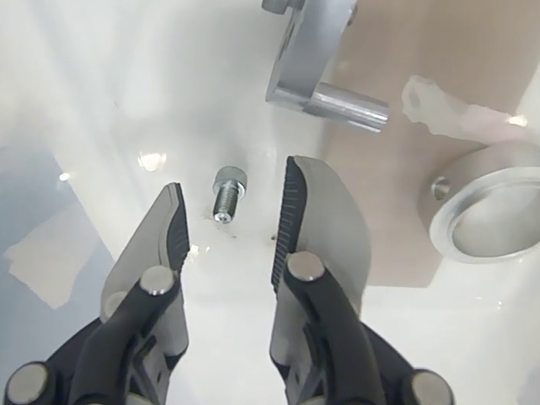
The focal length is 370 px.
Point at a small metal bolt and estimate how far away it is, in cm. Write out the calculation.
Pixel: (230, 179)
Edges: (218, 222), (236, 167)
Span in pixels = √((236 − 218)² + (222 − 167)²) = 58 px
Actual span ≈ 2.1 cm
Depth = focal length × actual span ÷ span in pixels = 370 × 2.1 ÷ 58 = 13.4 cm
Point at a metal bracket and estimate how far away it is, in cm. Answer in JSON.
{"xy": [321, 3], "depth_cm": 8.1}
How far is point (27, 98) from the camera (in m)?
0.12
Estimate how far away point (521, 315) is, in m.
0.19
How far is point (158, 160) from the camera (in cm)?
13.6
